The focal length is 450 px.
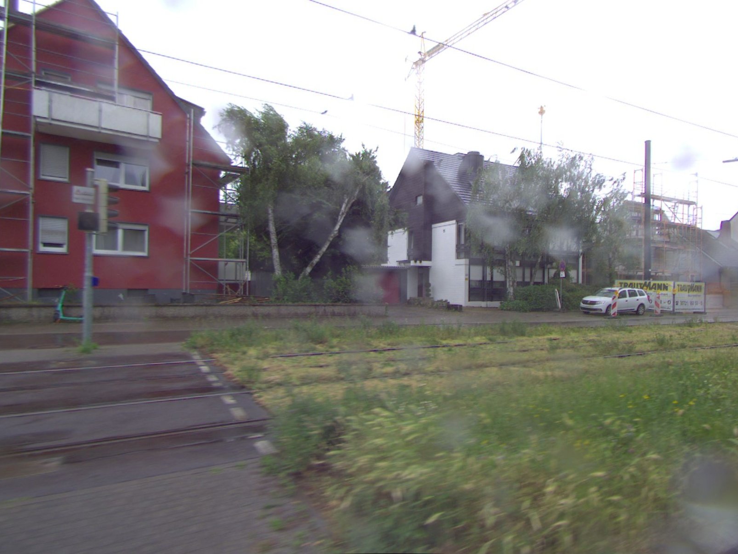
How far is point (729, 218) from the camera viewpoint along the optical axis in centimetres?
5577

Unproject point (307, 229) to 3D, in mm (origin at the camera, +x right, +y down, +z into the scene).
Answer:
(-2932, -2222, 22193)

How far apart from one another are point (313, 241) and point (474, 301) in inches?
489

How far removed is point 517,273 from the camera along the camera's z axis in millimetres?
32515

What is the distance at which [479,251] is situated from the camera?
31.1 m

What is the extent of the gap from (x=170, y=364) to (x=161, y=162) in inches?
334

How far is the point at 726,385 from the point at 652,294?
2345cm

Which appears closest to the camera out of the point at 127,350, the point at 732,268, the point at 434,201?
the point at 127,350

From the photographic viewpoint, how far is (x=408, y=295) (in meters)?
30.4

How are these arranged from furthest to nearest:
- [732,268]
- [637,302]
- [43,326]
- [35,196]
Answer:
[732,268]
[637,302]
[35,196]
[43,326]

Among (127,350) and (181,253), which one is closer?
(127,350)

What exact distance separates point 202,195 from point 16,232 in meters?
6.87

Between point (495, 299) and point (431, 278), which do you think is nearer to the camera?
point (495, 299)

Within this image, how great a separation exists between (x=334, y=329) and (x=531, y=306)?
1769cm

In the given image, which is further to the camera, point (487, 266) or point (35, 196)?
point (487, 266)

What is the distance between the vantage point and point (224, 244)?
2063 inches

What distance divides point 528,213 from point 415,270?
10.7 m

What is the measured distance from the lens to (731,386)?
5.14m

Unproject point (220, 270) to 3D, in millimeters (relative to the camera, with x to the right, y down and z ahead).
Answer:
(-7178, -285, 22492)

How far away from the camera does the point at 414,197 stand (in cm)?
3505

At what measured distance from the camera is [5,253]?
57.6ft

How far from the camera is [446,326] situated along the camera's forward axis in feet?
41.9

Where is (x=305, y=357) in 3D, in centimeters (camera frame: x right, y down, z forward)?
(-124, 151, 896)
